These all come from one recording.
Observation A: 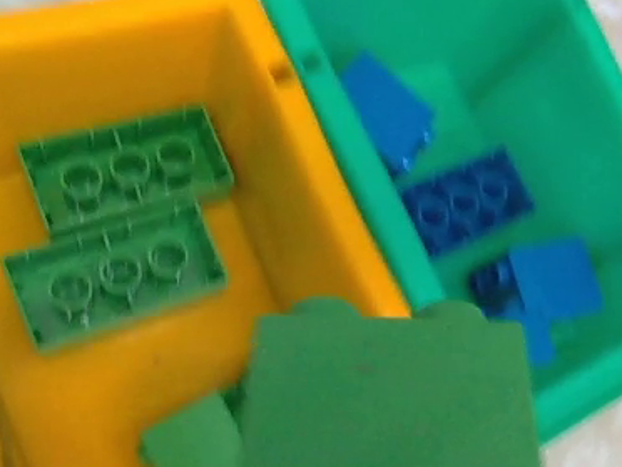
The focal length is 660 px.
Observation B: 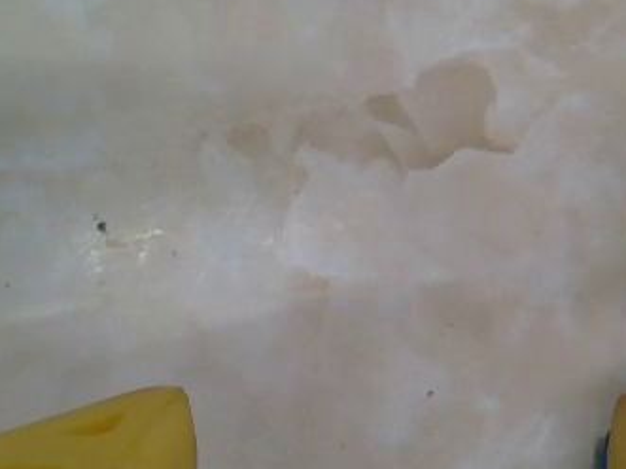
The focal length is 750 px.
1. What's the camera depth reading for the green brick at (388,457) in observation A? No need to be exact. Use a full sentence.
The photo places the green brick at (388,457) in observation A at a depth of 3 inches.
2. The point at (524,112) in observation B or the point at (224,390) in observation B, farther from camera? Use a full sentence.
Between the point at (224,390) in observation B and the point at (524,112) in observation B, the one that lies farther from the camera is the point at (524,112) in observation B.
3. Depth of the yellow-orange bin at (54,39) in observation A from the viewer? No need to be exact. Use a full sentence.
The yellow-orange bin at (54,39) in observation A is at a depth of 7 inches.
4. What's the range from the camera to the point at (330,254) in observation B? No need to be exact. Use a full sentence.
The z-distance from the camera to the point at (330,254) in observation B is 7 inches.
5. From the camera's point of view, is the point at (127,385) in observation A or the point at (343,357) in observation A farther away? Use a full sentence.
Of the point at (343,357) in observation A and the point at (127,385) in observation A, the one with the larger depth is the point at (127,385) in observation A.
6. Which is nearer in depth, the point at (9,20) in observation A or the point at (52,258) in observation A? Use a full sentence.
From the camera's viewpoint, the closer of the point at (9,20) in observation A and the point at (52,258) in observation A is the point at (9,20) in observation A.
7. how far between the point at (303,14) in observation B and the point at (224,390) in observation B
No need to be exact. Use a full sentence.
Measured in 3D, the distance from the point at (303,14) in observation B to the point at (224,390) in observation B is 3 inches.
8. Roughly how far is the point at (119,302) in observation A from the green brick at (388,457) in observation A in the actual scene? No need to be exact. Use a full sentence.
Going straight from the point at (119,302) in observation A to the green brick at (388,457) in observation A covers 7 inches.
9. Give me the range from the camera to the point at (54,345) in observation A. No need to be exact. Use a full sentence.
In camera coordinates, the point at (54,345) in observation A has a depth of 8 inches.
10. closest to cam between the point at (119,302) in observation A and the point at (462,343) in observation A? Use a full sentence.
Between the point at (119,302) in observation A and the point at (462,343) in observation A, the one that comes first in depth is the point at (462,343) in observation A.
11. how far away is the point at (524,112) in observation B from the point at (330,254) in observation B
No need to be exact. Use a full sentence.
The point at (524,112) in observation B lies at a distance from the point at (330,254) in observation B of about 3 inches.
